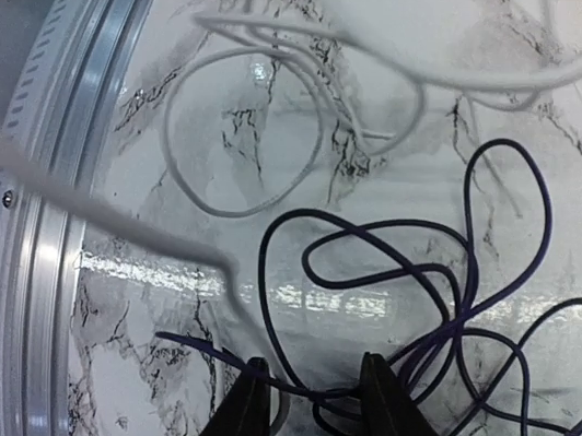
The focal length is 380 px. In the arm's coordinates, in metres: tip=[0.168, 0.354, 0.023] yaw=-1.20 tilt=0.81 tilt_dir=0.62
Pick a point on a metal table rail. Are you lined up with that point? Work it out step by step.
Metal table rail: pixel (71, 142)
Going straight down, the gripper lands at: (327, 366)
Gap right in the image ≈ -0.136 m
Gap up in the image ≈ 0.096 m
Image right, in the arm's axes = (cos(yaw), sin(yaw)) = (cos(-1.20), sin(-1.20)) = (0.362, -0.932)
Image up, in the arm's axes = (-sin(yaw), cos(yaw)) = (0.932, 0.362)
Move = gap right × image right + gap up × image up = -0.136 × (0.362, -0.932) + 0.096 × (0.932, 0.362) = (0.040, 0.162) m
New position = tip + move = (0.168, 0.354) + (0.040, 0.162) = (0.208, 0.516) m
Length of the move = √(0.040² + 0.162²) = 0.167 m
Lined up (within 0.02 m)? 0.167 ≥ 0.02, so no
